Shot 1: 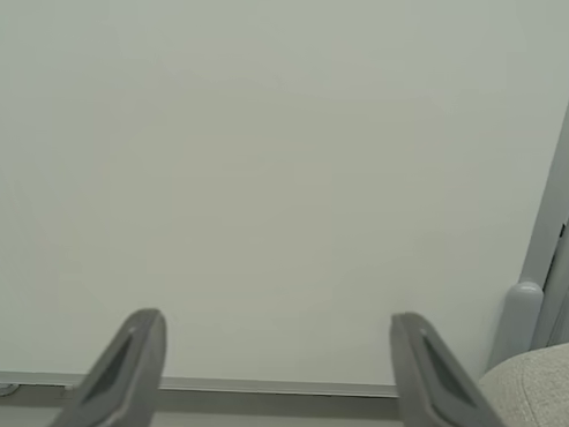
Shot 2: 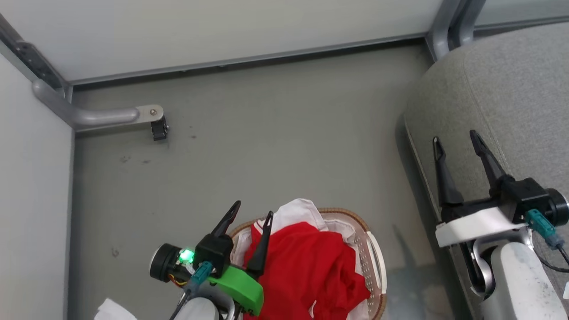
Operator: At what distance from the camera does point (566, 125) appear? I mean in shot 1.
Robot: 59 centimetres
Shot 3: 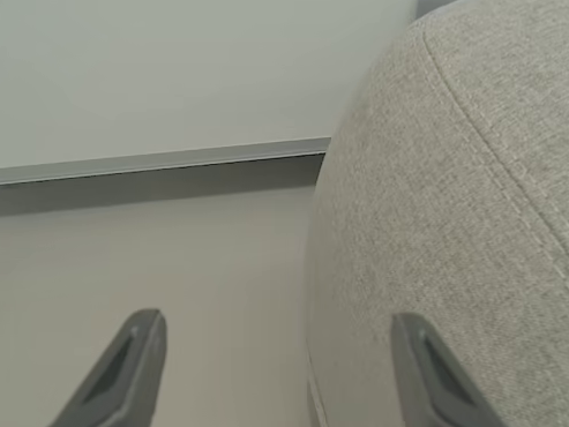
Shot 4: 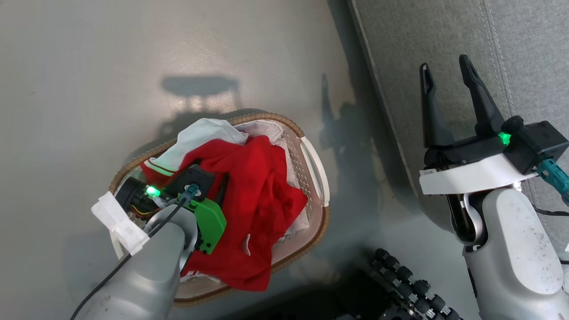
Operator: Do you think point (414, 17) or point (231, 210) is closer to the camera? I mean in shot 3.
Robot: point (414, 17)
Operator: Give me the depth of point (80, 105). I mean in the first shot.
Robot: 57 centimetres
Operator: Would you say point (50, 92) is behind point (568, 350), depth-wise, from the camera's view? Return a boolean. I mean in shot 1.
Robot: true
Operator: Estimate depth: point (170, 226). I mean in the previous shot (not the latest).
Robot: 64 centimetres
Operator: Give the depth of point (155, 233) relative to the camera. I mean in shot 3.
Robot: 63 centimetres
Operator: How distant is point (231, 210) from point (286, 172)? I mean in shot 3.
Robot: 9 centimetres
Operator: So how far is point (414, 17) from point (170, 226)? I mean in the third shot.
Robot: 33 centimetres
